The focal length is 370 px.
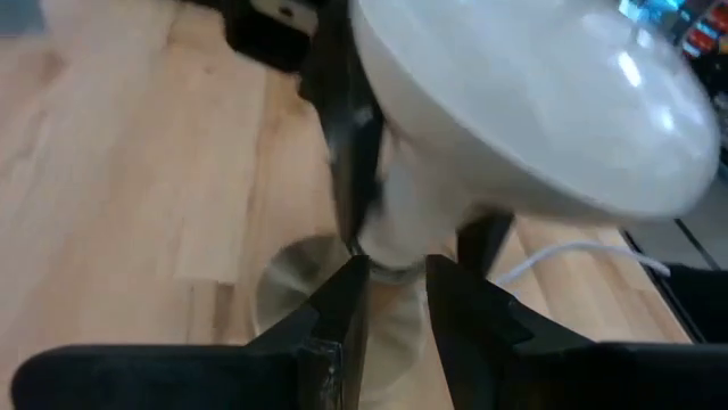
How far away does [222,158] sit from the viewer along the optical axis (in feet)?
0.860

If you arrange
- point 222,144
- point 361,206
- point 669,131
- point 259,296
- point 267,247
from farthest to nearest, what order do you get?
point 222,144 > point 267,247 > point 259,296 > point 361,206 > point 669,131

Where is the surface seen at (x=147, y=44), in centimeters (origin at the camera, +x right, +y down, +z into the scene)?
(-19.1, -14.1, 31.6)

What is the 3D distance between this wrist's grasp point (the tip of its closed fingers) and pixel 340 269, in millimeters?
24

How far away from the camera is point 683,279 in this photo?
358mm

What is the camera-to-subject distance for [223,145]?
27.1cm

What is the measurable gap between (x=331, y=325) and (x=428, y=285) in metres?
0.043

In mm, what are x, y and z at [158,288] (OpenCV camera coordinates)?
(-109, 42, 191)

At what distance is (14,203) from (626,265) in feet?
1.491

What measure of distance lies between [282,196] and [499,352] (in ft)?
0.705

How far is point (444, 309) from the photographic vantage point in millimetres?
88

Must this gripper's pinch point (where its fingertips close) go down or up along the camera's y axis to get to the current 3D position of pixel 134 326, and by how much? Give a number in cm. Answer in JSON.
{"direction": "down", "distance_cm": 3.8}

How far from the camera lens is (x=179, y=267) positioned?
7.94 inches

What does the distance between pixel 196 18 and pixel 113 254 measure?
0.281m

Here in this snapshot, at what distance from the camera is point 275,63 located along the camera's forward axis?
0.540ft

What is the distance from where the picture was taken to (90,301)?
0.176 m

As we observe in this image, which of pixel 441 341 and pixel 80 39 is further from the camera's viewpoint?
pixel 80 39

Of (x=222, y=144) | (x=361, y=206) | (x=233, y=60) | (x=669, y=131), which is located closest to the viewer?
(x=669, y=131)

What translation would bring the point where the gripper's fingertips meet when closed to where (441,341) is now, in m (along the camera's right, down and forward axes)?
(0.008, 0.014, -0.019)

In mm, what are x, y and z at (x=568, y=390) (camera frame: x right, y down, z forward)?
(25, 22, 45)

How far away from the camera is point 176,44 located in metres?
0.330

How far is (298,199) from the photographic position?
0.261 meters

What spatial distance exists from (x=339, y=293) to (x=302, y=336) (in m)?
0.019

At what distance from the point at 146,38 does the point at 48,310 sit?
0.254 metres

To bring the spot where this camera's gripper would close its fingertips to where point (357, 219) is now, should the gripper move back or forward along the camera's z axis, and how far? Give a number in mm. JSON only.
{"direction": "forward", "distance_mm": 20}

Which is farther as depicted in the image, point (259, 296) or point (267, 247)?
point (267, 247)

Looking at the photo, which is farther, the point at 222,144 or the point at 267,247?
the point at 222,144
